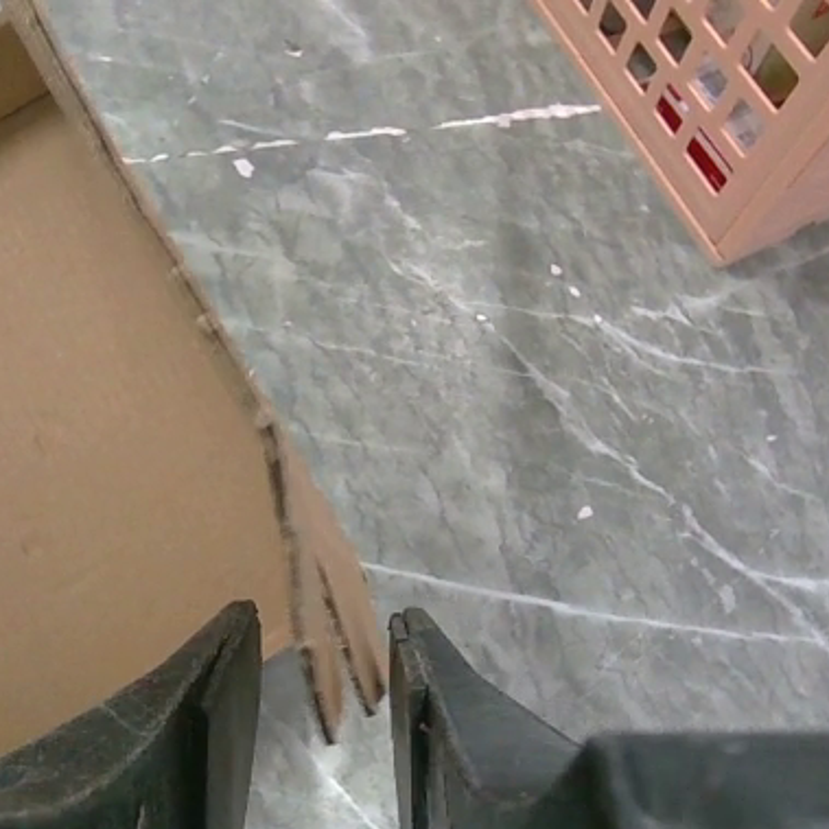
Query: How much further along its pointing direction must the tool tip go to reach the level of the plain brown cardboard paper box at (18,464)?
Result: ~4.0 inches
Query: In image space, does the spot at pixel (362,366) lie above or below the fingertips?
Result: Above
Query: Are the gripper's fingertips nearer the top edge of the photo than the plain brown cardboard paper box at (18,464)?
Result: No
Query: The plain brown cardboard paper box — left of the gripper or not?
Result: Yes
